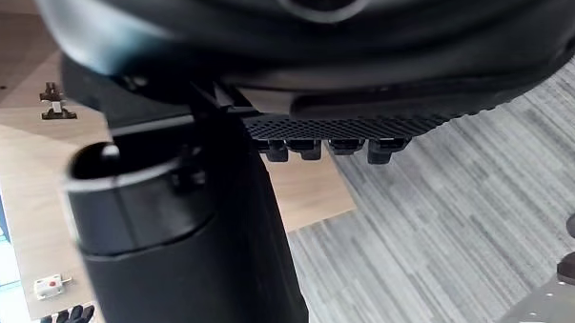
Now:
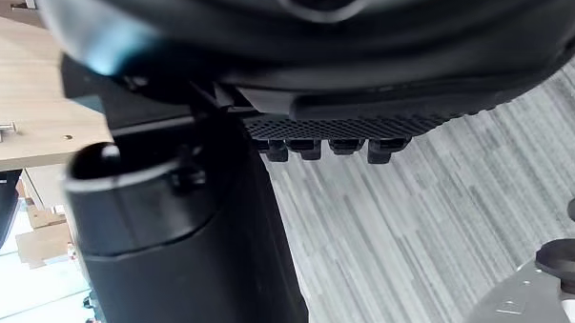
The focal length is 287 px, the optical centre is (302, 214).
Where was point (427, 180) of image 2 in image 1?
[428, 214]
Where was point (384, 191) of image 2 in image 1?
[389, 230]
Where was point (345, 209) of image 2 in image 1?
[354, 251]
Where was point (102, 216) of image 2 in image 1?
on the gripper
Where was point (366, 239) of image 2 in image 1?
[379, 279]
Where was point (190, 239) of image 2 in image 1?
on the gripper
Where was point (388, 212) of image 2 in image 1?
[396, 250]
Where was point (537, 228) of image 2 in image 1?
[542, 250]
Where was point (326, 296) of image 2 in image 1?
out of view
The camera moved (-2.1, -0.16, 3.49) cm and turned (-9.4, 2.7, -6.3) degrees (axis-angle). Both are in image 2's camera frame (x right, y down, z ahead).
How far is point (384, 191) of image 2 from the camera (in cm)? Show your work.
Same point in image 1: (389, 230)
Lens distortion: small
Corrected for the turn = (389, 230) rotated by (9.4, -2.7, 6.3) degrees = (375, 192)
Parallax in x = 375 - 384 = -9 px, too small to triangulate
Estimated depth ≈ 91.3 cm
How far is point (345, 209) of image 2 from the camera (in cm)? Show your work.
Same point in image 1: (354, 251)
Lens distortion: small
Corrected for the turn = (354, 251) rotated by (9.4, -2.7, 6.3) degrees = (338, 208)
Parallax in x = 338 - 345 = -7 px, too small to triangulate
Estimated depth ≈ 107.3 cm
